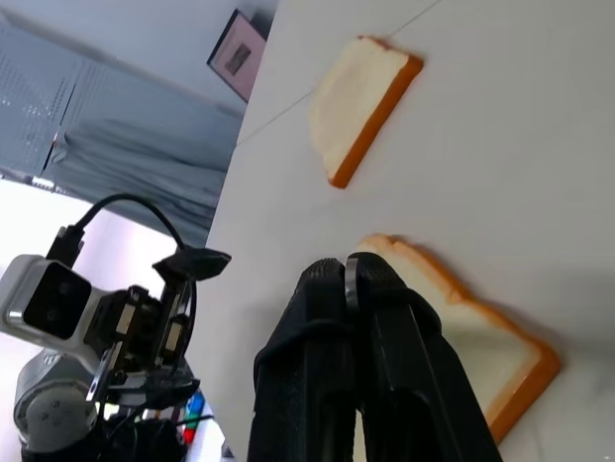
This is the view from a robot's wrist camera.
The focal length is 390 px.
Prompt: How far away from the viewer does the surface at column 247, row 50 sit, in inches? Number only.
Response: 40.4

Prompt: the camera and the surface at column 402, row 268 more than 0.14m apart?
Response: Yes

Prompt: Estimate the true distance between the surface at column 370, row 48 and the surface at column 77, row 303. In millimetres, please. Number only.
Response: 285

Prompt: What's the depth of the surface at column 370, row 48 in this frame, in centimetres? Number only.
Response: 31.3

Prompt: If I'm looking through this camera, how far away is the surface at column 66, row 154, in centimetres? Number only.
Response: 135.3

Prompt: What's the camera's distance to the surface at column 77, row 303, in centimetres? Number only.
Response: 24.6

